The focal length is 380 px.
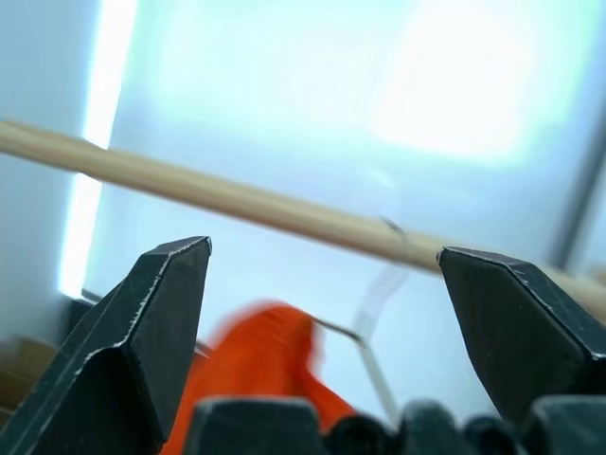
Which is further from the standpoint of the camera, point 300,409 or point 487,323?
point 487,323

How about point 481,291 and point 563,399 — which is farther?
point 481,291

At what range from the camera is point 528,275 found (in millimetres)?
74

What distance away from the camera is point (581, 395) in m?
0.060

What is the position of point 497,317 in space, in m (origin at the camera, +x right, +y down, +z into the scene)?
(0.042, 0.019, 0.078)

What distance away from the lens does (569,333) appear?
0.202 feet

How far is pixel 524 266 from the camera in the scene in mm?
77

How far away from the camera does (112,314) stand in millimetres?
63

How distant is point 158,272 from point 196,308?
0.025 metres

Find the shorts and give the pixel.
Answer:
(256, 365)

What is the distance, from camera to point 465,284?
92mm

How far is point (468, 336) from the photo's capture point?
0.299 ft

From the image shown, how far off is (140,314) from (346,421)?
0.038 m

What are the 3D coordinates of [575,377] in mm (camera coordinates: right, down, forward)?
(45, 25, 60)

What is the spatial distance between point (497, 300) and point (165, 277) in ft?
0.223

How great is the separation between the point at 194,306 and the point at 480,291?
6.7cm

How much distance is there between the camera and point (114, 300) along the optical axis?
0.065 metres
